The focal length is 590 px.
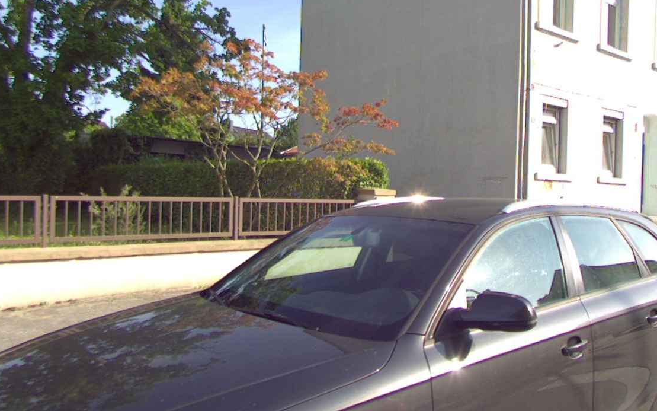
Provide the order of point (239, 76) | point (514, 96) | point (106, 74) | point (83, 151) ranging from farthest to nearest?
point (83, 151), point (106, 74), point (514, 96), point (239, 76)

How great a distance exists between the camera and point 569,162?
12.8 metres

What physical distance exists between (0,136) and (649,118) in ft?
61.2

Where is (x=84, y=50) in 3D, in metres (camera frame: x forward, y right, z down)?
(17.04, -6.94, -4.26)

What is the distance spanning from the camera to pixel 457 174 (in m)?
12.8

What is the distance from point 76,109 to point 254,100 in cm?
1148

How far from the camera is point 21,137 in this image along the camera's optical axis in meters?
17.6

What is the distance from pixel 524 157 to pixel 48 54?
50.0ft

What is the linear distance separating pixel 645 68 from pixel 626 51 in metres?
1.14

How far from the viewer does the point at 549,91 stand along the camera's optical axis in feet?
40.0

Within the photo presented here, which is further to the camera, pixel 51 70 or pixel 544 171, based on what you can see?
pixel 51 70

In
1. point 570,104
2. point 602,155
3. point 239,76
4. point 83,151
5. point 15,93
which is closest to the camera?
point 239,76

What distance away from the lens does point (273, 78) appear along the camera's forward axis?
8.76m

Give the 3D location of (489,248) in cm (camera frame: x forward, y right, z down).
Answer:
(394, 109, 28)

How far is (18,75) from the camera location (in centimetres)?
1725

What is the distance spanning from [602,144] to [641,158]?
1908 millimetres

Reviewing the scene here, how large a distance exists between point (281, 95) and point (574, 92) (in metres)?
6.79

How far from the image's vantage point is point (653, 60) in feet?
48.7

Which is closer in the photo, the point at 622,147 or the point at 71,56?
the point at 622,147

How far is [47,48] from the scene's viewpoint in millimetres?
17533

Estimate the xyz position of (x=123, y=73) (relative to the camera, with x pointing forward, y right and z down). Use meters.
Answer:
(18.99, -6.51, -4.06)

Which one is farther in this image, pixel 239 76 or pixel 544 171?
pixel 544 171

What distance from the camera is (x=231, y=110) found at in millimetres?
8496
